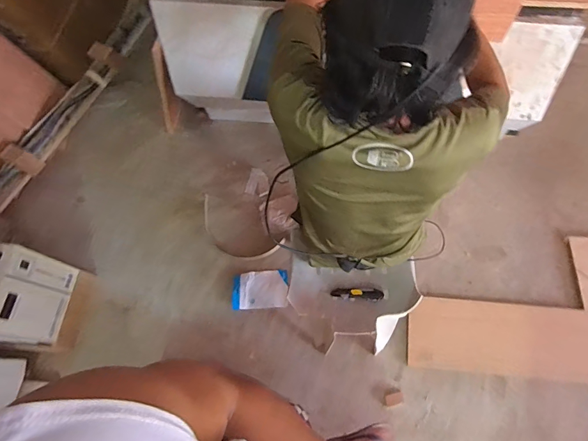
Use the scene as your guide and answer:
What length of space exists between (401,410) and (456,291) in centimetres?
48.7

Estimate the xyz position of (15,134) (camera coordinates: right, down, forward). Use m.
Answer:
(-1.222, -0.380, 1.796)

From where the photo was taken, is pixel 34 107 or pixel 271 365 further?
pixel 34 107

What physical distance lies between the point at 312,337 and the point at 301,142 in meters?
0.935

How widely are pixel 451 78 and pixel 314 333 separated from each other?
42.58 inches

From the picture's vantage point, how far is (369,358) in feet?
4.551

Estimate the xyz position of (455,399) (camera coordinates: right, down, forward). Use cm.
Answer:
(59.8, 66.3, 133.8)

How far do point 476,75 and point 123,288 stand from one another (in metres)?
1.552

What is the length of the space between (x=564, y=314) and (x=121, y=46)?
7.447 ft

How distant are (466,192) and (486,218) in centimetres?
13.8

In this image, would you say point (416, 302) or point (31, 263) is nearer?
point (416, 302)

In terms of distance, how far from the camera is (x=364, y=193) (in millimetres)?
712

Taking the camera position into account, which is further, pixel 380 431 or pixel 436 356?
pixel 436 356

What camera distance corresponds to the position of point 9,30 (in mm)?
1694

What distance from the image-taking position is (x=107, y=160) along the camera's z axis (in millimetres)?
1841

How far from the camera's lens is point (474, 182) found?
1520 millimetres

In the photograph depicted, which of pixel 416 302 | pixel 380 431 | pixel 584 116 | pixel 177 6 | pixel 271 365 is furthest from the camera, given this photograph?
pixel 584 116

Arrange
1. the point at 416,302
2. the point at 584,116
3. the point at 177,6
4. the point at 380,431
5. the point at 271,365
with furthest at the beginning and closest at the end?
the point at 584,116 > the point at 271,365 > the point at 177,6 > the point at 380,431 > the point at 416,302

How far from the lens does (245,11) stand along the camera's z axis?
1.258m

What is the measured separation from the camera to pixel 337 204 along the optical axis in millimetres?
763

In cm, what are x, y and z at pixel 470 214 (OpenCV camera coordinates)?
(75.2, -2.6, 153.1)

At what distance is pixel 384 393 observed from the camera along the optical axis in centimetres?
136.2

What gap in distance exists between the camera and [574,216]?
1510 millimetres
